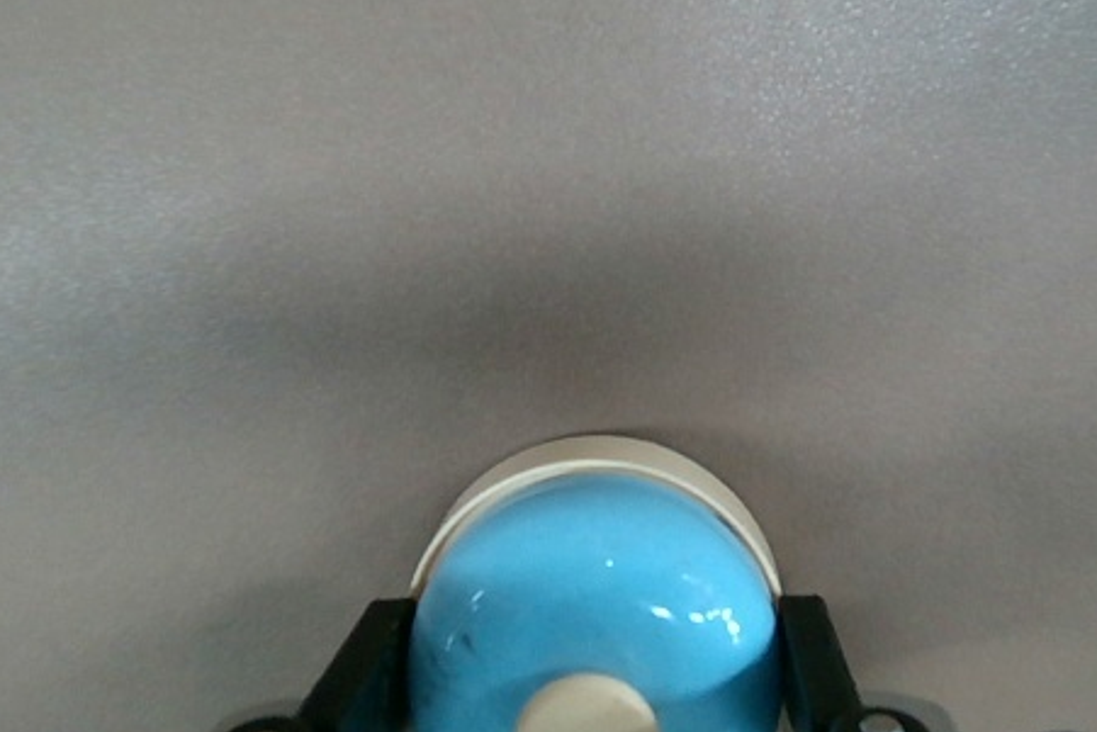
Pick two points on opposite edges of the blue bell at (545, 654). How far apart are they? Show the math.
Actual size ≈ 5.2 cm
Opposite edges: (409, 654), (777, 654)
Apparent size = 777 - 409 = 368 px
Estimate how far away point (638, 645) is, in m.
0.12
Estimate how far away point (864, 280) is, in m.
0.16
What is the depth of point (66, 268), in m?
0.16
